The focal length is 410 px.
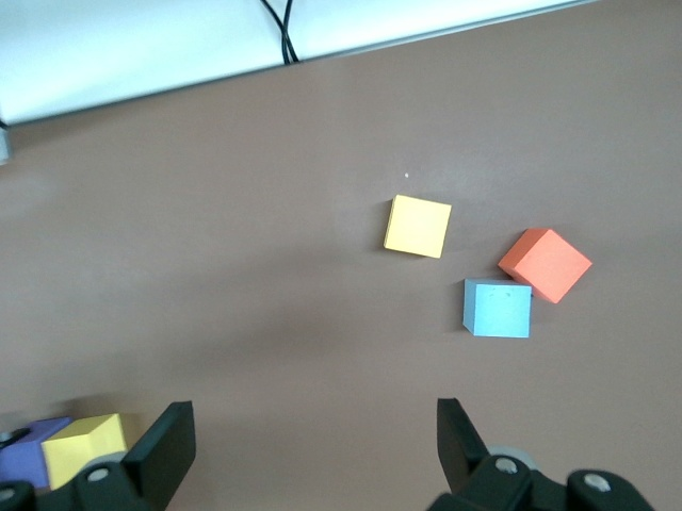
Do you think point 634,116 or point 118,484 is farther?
point 634,116

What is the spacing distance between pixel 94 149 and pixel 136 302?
8.35 inches

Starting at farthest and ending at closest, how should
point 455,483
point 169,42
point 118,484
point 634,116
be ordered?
1. point 169,42
2. point 634,116
3. point 455,483
4. point 118,484

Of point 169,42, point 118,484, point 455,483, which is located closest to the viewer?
point 118,484

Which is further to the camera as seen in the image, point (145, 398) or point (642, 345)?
point (145, 398)

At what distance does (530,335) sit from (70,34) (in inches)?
28.05

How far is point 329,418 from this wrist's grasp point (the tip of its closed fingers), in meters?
0.409

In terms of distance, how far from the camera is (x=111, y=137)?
542 millimetres

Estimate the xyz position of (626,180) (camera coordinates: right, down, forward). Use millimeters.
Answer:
(346, -94, 501)

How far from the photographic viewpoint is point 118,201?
54.5 cm

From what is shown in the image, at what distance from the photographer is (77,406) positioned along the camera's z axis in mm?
564

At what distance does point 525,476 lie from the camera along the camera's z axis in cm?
10.0

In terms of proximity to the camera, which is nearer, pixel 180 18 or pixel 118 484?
pixel 118 484

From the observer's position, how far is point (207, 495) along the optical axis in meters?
0.560

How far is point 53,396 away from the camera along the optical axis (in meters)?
0.565

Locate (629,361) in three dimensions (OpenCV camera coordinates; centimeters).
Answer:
(35.9, 13.1, 51.3)

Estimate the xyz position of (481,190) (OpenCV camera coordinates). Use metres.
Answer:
(0.171, -0.084, 0.513)

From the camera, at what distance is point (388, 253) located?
52.5 cm

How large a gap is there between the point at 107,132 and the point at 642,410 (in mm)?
778

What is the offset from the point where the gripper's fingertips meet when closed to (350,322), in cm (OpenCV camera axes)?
(1.9, 2.4, 36.9)

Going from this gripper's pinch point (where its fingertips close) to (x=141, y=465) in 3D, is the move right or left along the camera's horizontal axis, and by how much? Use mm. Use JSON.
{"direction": "left", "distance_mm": 45}

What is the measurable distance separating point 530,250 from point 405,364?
0.682 feet

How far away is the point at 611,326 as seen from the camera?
51.2 cm

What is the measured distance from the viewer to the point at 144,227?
1.787ft

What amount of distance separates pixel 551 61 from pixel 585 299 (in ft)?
0.975

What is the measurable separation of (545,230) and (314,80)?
0.331m

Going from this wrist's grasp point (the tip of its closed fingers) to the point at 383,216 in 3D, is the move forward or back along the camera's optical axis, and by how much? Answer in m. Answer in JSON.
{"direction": "forward", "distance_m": 0.359}
